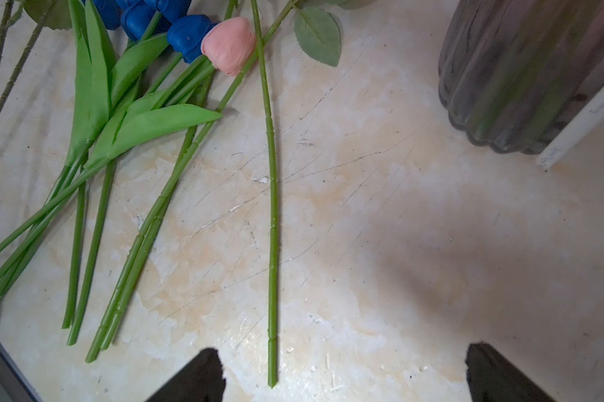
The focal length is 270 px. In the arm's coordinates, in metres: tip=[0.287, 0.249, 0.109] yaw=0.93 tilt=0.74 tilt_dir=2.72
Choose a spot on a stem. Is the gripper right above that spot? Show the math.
Stem: pixel (273, 268)
Where the gripper would land: (371, 329)
Gap right in the picture ≈ -0.072 m
Gap up in the picture ≈ 0.038 m
Picture right, in the arm's axes = (cos(yaw), sin(yaw)) = (cos(0.93), sin(0.93)) = (0.598, 0.802)
Picture up, in the arm's axes = (-sin(yaw), cos(yaw)) = (-0.802, 0.598)
Move = gap right × picture right + gap up × picture up = -0.072 × (0.598, 0.802) + 0.038 × (-0.802, 0.598) = (-0.074, -0.035) m
New position = tip + move = (0.287, 0.249) + (-0.074, -0.035) = (0.213, 0.214) m
Distance to move = √((-0.074)² + (-0.035)²) = 0.082 m
Lined up (within 0.02 m)? 0.082 ≥ 0.02, so no
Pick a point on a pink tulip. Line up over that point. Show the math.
Pink tulip: pixel (230, 43)
Where the gripper would land: (371, 329)
Gap right in the picture ≈ -0.107 m
Gap up in the picture ≈ 0.203 m
Picture right, in the arm's axes = (cos(yaw), sin(yaw)) = (cos(0.93), sin(0.93)) = (0.598, 0.802)
Picture up, in the arm's axes = (-sin(yaw), cos(yaw)) = (-0.802, 0.598)
Move = gap right × picture right + gap up × picture up = -0.107 × (0.598, 0.802) + 0.203 × (-0.802, 0.598) = (-0.227, 0.036) m
New position = tip + move = (0.287, 0.249) + (-0.227, 0.036) = (0.060, 0.285) m
Distance to move = √((-0.227)² + 0.036²) = 0.230 m
Lined up before the move (within 0.02 m)? 0.230 ≥ 0.02, so no
